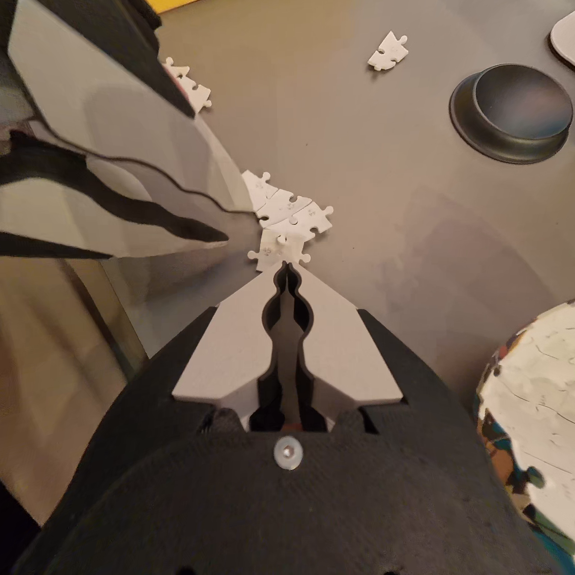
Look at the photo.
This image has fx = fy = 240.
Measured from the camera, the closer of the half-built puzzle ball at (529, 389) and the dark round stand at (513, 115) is the half-built puzzle ball.
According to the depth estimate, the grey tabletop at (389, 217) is one hundred sixty-nine millimetres from the camera.
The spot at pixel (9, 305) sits one hundred fifty-nine millimetres from the camera.
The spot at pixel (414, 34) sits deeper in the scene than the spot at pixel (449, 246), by forty-eight millimetres.
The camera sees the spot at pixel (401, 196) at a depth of one hundred seventy-four millimetres.
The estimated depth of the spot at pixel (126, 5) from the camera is seventy-seven millimetres.
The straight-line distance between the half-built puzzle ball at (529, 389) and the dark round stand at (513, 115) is one hundred ninety millimetres.
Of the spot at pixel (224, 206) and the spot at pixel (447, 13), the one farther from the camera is the spot at pixel (447, 13).
